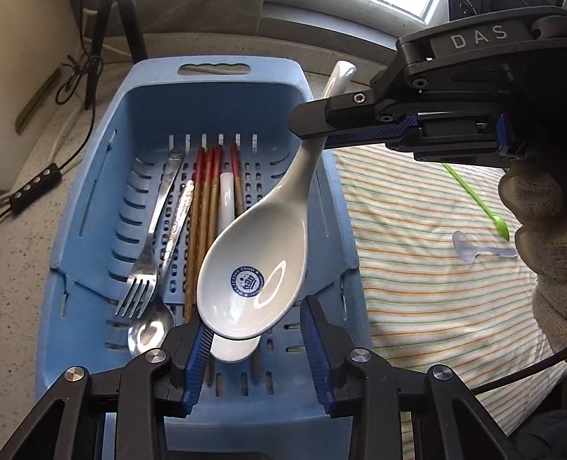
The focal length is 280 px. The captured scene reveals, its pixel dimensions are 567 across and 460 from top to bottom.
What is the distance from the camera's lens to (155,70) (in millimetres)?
221

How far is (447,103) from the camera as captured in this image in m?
0.088

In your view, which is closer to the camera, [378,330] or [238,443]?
[238,443]

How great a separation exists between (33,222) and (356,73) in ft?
1.681

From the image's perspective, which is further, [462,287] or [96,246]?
[462,287]

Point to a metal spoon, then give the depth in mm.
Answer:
(150, 332), 165 mm

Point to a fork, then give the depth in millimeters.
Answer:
[147, 256], 199 millimeters

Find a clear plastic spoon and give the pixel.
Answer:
[466, 248]

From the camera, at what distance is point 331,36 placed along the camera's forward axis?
0.368 metres

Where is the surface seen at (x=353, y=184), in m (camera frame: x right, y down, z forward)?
(0.065, -0.042, 0.250)

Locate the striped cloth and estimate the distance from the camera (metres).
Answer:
(421, 283), 0.218 metres

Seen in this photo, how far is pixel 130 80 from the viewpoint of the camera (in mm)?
206

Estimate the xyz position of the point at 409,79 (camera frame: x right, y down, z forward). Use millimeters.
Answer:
(43, -49, 76)

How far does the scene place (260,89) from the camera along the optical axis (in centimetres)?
23.2

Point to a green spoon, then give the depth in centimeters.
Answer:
[477,200], 30.2 centimeters

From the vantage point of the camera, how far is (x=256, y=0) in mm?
304

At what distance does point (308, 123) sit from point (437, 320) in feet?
0.626

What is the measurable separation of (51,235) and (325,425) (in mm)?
259

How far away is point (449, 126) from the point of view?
4.60 inches

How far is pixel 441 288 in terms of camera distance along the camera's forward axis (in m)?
0.221

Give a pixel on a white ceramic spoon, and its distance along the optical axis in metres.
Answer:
[258, 259], 0.119 metres

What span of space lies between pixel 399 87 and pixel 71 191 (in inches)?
7.42

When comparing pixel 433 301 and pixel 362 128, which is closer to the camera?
pixel 362 128
